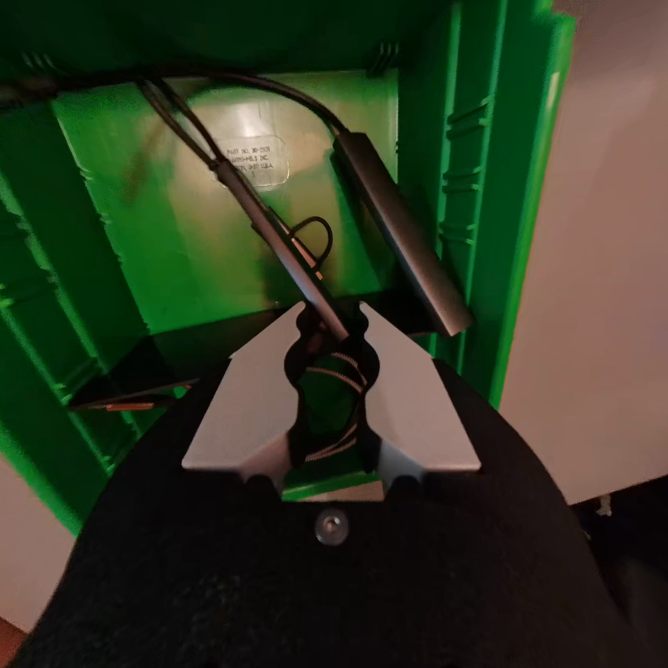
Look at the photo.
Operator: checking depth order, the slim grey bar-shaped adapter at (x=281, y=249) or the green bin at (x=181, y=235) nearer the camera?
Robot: The slim grey bar-shaped adapter.
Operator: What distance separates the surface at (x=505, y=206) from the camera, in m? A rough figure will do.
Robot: Approximately 0.11 m.
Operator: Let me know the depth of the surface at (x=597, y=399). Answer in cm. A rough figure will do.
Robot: Approximately 32 cm.
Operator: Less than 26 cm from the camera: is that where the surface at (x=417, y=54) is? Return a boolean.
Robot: True
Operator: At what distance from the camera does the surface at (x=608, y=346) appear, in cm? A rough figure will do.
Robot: Approximately 29 cm.
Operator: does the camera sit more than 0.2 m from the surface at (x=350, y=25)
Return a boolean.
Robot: False
